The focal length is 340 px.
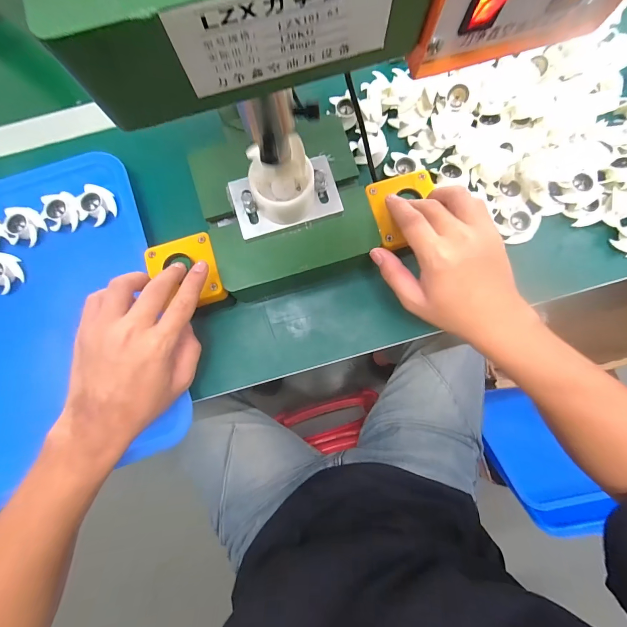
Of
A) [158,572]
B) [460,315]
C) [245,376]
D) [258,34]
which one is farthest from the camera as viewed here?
[158,572]

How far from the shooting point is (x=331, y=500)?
0.435 m

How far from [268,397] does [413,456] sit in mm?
677

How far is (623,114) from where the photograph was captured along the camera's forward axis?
1.267ft

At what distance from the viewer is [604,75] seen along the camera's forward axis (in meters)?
0.383

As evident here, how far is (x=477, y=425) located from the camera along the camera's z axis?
530 mm

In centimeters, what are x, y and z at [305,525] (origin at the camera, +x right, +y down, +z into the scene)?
(-1.0, 25.5, 40.7)

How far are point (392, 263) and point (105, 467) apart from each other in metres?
0.289

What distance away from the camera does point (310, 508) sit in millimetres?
430

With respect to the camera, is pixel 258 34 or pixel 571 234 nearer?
pixel 258 34

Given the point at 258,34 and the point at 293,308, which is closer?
the point at 258,34

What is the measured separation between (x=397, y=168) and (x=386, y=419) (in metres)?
0.378

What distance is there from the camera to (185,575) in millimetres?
511

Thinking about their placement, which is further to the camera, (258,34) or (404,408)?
(404,408)

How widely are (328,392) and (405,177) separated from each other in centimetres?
88.0

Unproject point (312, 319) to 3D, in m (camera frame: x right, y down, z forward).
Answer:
(-0.001, 0.007, 0.380)

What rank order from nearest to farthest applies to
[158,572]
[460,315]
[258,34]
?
[258,34]
[460,315]
[158,572]

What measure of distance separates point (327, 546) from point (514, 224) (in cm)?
41.7

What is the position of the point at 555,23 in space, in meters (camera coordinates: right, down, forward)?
(0.101, -0.120, 0.140)

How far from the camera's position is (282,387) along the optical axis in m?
1.106

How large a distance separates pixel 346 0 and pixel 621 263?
1.447ft

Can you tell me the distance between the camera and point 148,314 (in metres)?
0.276

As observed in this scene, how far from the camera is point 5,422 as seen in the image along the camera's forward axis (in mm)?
392
